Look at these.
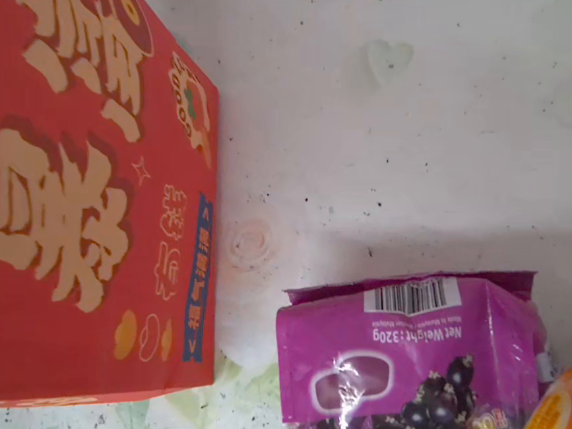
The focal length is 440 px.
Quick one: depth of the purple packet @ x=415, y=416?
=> The camera is 192 mm from the purple packet @ x=415, y=416.
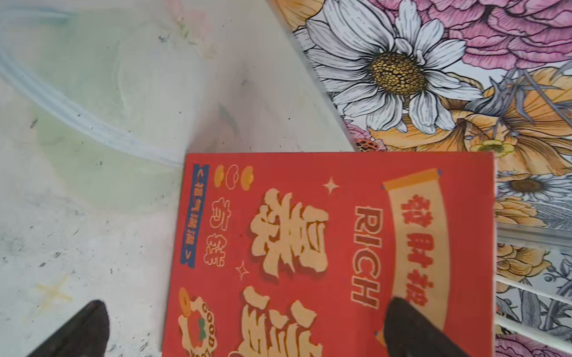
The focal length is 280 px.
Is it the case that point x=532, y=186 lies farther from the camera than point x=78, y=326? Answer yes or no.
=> yes
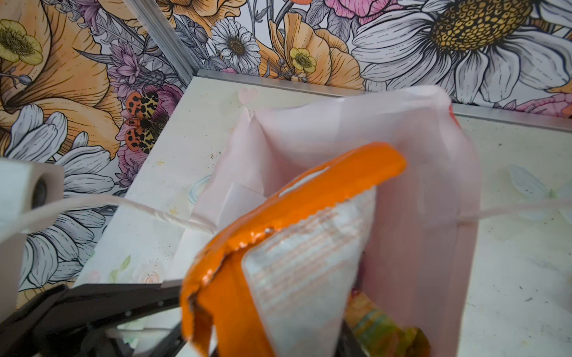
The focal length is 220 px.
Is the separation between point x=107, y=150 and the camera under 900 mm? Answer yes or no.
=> yes
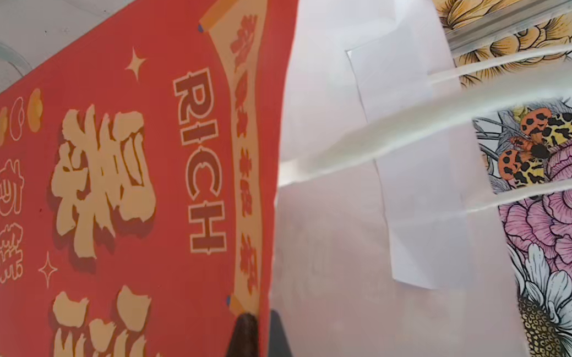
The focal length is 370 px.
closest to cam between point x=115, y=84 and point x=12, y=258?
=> The closer one is point x=115, y=84.
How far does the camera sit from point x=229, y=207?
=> Around 97 mm.
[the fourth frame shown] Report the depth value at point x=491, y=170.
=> The depth is 751 mm.
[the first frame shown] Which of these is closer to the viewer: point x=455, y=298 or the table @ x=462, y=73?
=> Point x=455, y=298 is in front.
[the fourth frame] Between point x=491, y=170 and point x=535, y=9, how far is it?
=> Straight line: 293 mm.
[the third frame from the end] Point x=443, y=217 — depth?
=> Its depth is about 175 mm.
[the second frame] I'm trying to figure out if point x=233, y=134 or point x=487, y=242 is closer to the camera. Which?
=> That's point x=487, y=242.
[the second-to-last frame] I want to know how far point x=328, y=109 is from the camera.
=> Depth: 166 mm.
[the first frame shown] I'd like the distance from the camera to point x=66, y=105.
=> It's 191 mm away.
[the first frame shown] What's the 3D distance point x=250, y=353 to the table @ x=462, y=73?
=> Just about 226 mm.
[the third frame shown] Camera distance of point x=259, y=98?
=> 532 mm, roughly.
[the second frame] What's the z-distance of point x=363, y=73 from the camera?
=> It's about 546 mm away.
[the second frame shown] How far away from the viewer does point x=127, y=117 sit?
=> I'd estimate 261 mm.
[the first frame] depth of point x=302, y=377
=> Looks like 199 mm.
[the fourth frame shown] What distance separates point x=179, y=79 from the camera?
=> 109 mm, roughly.
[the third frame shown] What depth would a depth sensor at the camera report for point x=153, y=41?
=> 561 mm from the camera.
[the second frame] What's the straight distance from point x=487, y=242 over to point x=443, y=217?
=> My estimate is 21 mm.
